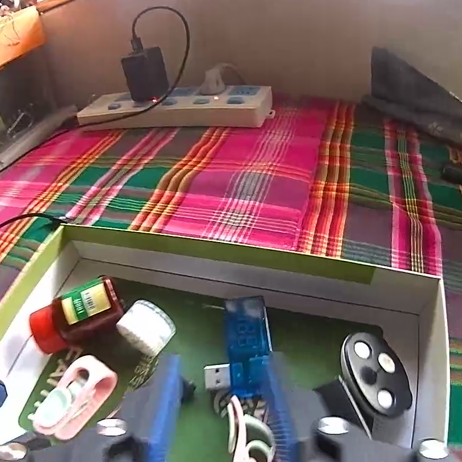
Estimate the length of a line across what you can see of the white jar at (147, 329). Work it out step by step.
Actual size ≈ 2.7 cm
Edges: (126, 311), (166, 344)
Size in pixels = √((166 - 126)² + (344 - 311)²) = 52 px
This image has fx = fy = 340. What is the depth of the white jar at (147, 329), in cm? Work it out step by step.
Depth = focal length × actual size / size in pixels = 340 × 2.7 / 52 = 17.7 cm
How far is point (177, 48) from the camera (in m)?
0.397
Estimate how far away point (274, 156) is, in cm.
30.1
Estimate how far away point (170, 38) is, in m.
0.386
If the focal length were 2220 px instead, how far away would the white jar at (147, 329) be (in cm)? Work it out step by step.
Depth = focal length × actual size / size in pixels = 2220 × 2.7 / 52 = 115.3 cm
